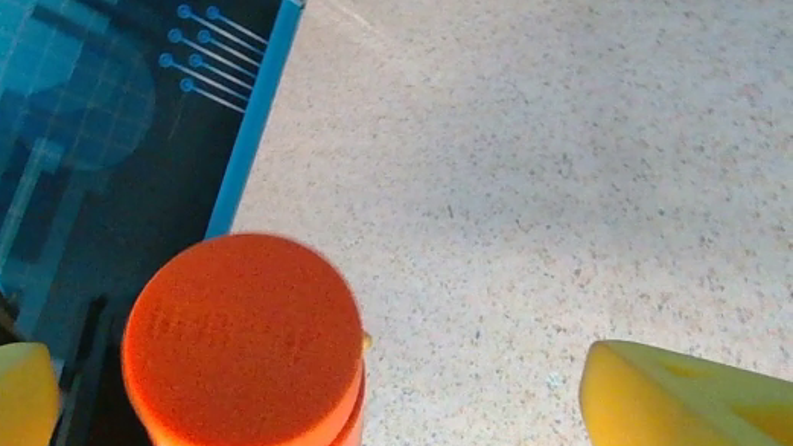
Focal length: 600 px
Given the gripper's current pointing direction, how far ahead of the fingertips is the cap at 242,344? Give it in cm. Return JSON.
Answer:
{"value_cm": 2.6}
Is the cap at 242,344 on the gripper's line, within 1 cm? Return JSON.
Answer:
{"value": false}
